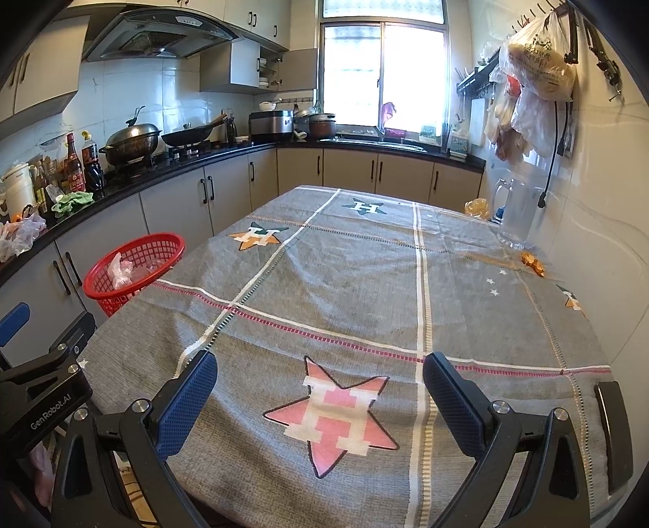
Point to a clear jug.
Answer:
(520, 215)

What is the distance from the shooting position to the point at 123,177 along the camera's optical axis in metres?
0.80

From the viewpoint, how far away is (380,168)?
4.851 ft

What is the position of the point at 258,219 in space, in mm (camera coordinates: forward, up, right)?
(476, 123, -122)

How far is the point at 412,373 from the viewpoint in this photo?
20.3cm

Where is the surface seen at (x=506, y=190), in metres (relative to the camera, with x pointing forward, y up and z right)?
(0.435, 0.212, 0.437)

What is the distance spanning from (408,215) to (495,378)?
0.43 m

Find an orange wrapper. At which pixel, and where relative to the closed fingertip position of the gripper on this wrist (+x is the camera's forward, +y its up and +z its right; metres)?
(476, 207), offset (0.766, 0.356, 0.683)

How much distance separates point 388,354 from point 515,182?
508 millimetres

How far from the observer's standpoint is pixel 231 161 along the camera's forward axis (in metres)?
1.20

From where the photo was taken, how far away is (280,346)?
227 mm

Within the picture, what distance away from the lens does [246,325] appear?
24.6cm

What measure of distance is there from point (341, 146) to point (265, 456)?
1.70m

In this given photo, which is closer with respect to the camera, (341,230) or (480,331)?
(480,331)

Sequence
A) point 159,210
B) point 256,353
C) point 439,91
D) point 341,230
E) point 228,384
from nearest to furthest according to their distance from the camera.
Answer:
1. point 228,384
2. point 256,353
3. point 341,230
4. point 159,210
5. point 439,91

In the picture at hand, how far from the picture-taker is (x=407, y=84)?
1.52 meters

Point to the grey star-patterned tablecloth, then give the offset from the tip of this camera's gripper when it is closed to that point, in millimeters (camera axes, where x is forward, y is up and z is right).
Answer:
[344, 292], offset (170, 23, 29)

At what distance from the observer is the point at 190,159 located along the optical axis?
993 mm

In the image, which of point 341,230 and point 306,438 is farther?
point 341,230

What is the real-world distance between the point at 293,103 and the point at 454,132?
1.42 metres
